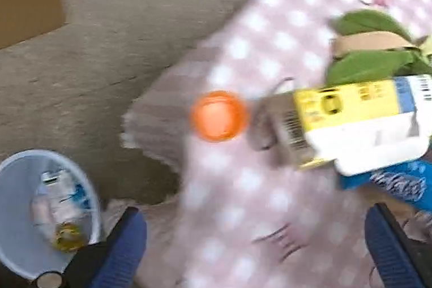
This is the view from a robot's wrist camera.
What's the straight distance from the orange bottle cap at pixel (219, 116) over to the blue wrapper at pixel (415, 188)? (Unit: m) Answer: 0.137
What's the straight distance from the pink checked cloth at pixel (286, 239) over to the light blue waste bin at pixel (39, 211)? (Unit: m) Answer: 0.723
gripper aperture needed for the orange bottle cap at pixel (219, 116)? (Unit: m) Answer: 0.035
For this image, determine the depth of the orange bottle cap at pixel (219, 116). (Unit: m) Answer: 0.202
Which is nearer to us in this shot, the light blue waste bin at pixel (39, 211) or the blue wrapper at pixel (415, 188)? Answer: blue wrapper
